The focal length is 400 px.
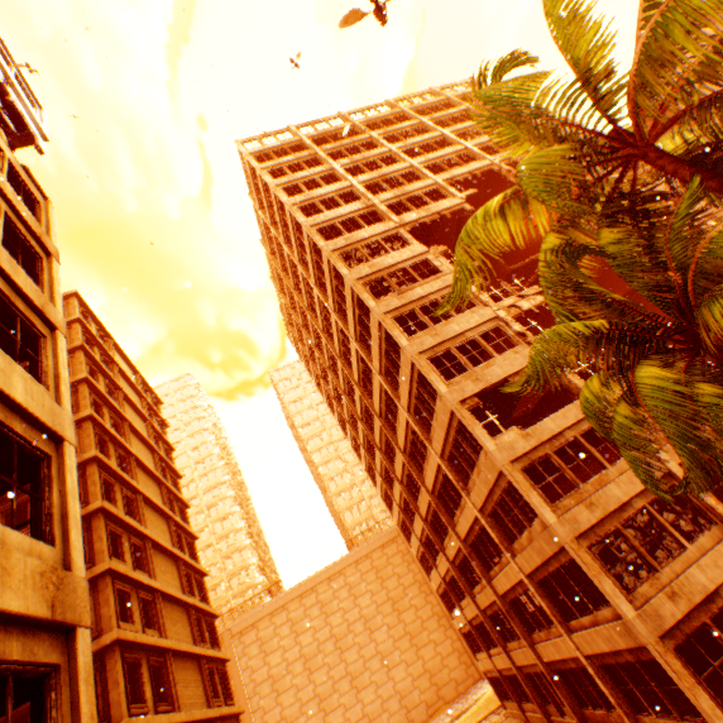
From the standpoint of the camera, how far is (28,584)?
15.4ft

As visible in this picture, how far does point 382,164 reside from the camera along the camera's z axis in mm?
29822

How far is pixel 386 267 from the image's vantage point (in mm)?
22343

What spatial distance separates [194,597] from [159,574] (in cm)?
491

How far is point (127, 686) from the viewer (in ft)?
53.8

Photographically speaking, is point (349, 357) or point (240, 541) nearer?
point (349, 357)

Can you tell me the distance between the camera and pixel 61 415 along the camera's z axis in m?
7.10

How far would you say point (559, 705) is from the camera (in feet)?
73.9

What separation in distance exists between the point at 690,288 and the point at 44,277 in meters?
12.3

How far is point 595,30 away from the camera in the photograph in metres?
6.13

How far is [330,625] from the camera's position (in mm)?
50718

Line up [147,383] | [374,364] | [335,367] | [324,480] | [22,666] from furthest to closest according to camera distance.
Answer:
1. [324,480]
2. [147,383]
3. [335,367]
4. [374,364]
5. [22,666]

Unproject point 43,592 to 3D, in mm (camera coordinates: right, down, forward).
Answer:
(-3791, 2730, 4886)

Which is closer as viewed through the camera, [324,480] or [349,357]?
[349,357]

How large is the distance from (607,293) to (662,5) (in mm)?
3282

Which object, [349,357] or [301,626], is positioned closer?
[349,357]

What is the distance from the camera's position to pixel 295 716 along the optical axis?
150 ft

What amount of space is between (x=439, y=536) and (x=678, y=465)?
16.3 m

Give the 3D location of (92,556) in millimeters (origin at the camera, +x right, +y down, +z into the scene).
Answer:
(-12376, 8921, 18843)

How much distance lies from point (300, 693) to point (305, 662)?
2700 millimetres

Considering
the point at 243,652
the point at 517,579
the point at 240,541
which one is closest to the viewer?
the point at 517,579

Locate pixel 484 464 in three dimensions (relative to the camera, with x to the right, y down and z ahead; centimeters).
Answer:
(490, 404, 1638)

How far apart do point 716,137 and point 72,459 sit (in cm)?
1220
